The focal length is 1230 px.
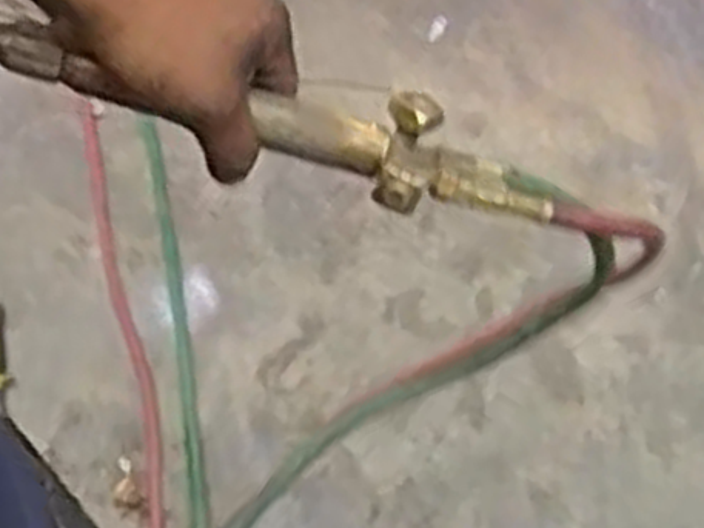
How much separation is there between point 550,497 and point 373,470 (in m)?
0.20

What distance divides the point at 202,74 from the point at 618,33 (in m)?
1.09

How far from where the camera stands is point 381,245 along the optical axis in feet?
4.84

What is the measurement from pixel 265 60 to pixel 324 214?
91.0cm

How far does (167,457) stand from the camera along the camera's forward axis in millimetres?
1388

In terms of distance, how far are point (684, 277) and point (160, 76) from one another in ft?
3.36

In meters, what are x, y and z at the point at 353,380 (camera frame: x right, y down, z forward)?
(0.002, 0.129, 1.395)

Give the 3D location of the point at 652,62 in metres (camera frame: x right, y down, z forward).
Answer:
(0.384, -0.257, 1.537)

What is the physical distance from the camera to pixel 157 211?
59.99 inches

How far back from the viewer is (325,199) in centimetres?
150.6

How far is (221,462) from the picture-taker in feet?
4.53

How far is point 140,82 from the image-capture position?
0.57 m

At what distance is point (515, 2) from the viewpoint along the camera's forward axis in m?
1.58

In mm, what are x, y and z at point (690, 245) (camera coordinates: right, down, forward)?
(405, -22, 1456)

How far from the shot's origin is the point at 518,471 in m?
1.35

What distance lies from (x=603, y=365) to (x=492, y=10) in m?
0.49

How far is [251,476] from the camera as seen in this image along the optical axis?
4.475 feet

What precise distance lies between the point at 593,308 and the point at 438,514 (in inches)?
11.36
